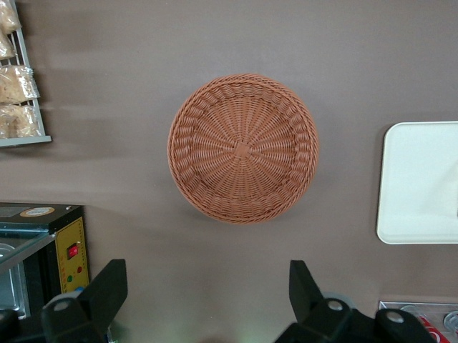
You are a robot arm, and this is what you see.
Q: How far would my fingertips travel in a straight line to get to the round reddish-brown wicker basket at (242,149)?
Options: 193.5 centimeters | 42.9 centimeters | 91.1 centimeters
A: 42.9 centimeters
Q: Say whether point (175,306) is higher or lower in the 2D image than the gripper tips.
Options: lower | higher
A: lower
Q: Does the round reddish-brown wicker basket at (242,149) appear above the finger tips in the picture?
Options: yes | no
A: yes
